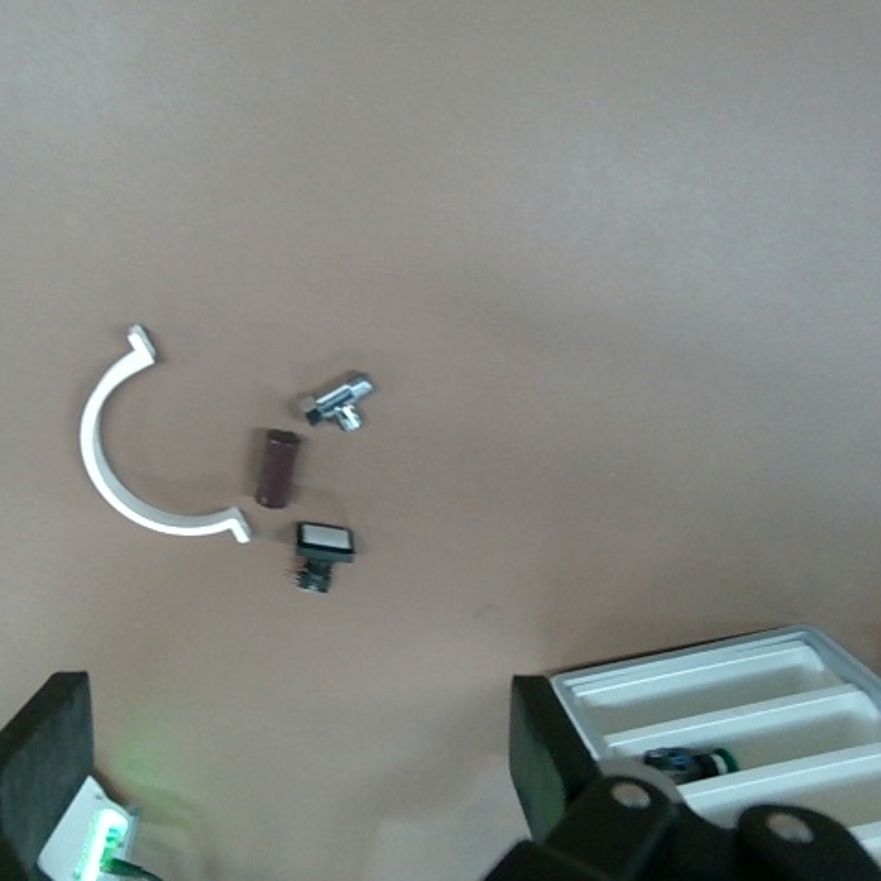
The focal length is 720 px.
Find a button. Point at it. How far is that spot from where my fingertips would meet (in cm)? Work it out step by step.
Where the fingertips would meet: at (300, 716), depth: about 16.4 cm
Button: at (686, 761), depth: about 64.7 cm
Ahead = object depth - fingertip depth = 64.7 - 16.4 = 48.3 cm
Right of the fingertips: about 32.0 cm
Down from the fingertips: about 22.6 cm
Distance = sqrt(ahead^2 + right^2 + down^2) = sqrt(48.3^2 + 32.0^2 + 22.6^2) = 62.2 cm
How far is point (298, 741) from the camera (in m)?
0.731
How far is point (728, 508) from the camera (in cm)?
68.0
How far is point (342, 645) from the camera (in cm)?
69.2
